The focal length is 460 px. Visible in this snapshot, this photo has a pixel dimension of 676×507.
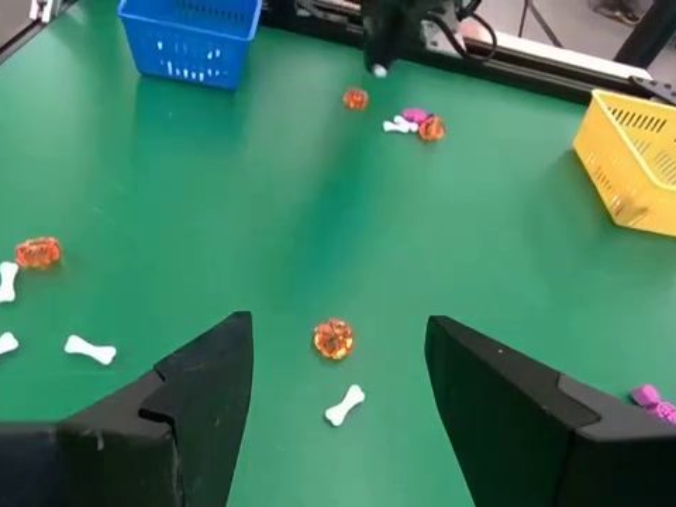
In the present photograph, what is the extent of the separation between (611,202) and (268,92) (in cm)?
33.8

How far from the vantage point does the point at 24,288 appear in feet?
0.808

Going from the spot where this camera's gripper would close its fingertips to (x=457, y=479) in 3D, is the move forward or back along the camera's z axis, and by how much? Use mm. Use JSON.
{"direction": "forward", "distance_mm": 130}

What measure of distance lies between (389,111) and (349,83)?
0.059m

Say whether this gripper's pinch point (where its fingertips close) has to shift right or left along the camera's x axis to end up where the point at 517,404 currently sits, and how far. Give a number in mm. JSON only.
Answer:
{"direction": "right", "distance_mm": 25}

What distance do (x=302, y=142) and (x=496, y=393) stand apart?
13.84 inches

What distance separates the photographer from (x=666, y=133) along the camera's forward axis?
1.671 ft

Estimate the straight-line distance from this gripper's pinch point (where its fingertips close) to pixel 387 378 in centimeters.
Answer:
17.1

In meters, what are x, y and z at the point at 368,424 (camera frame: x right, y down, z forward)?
(0.016, 0.092, 0.247)

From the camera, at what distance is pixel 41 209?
0.286m

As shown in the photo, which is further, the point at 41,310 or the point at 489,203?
the point at 489,203

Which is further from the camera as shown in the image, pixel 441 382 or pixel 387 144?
pixel 387 144

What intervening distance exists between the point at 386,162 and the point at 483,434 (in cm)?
35.0

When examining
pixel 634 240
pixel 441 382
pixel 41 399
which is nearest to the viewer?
pixel 441 382

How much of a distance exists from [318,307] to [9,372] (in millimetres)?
171

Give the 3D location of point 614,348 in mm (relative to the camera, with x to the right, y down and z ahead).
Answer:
(190, 66, 329)

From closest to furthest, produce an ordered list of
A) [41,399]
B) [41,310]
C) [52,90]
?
[41,399]
[41,310]
[52,90]

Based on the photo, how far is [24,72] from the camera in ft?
1.232

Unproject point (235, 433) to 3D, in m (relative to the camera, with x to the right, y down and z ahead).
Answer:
(-0.020, 0.035, 0.088)

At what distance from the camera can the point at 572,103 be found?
23.44 inches

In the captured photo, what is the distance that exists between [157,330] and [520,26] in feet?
12.200

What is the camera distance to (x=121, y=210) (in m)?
0.302

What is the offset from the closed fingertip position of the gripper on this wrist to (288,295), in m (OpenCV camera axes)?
(-0.034, 0.008, 0.181)

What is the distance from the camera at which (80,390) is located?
0.218m

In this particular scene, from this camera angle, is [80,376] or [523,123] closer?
[80,376]

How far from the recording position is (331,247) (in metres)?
0.328

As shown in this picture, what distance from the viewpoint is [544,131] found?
1.725 feet
